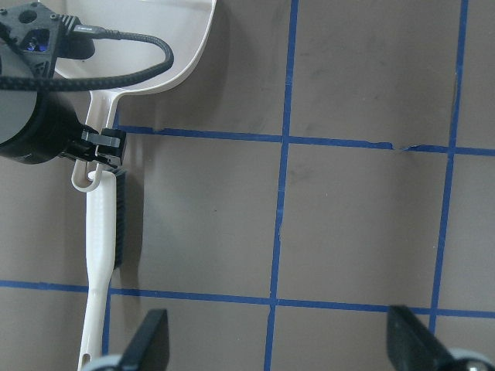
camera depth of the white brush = 0.47 meters.
